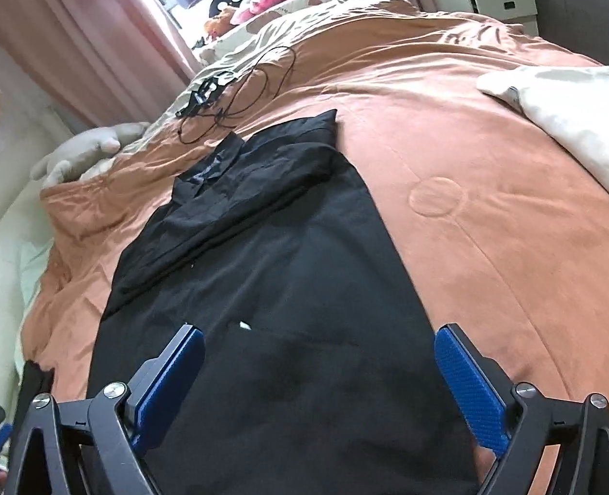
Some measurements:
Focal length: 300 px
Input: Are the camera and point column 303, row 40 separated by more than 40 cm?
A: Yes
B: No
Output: A
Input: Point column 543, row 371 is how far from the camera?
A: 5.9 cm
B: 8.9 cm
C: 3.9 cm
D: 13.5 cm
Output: D
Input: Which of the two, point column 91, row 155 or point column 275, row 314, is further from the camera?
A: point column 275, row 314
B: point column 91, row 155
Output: B
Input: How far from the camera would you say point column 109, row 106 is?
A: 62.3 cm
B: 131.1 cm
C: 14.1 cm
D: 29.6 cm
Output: B
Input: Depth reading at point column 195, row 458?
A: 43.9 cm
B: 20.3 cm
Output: B
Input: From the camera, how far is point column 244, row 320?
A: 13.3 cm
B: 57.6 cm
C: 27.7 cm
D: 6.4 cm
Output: C
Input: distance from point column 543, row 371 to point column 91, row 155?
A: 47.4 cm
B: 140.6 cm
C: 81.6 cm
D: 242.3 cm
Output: B
